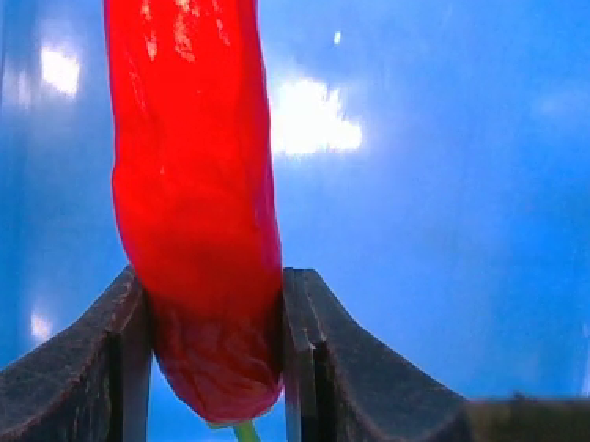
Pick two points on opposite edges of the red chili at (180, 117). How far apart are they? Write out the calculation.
Physical span ≈ 2.5 cm
Opposite edges: (115, 123), (267, 111)
Span in the image = sqrt((267 - 115)^2 + (123 - 111)^2) = 152 px
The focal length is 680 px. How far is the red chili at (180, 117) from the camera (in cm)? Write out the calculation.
Depth = focal length * physical span / span in the image = 680 * 2.5 / 152 = 11.2 cm
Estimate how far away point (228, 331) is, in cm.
12.7
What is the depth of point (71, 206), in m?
0.25
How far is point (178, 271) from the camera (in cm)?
12.1
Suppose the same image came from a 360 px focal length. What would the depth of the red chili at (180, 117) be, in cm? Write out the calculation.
Depth = focal length * physical span / span in the image = 360 * 2.5 / 152 = 5.9 cm
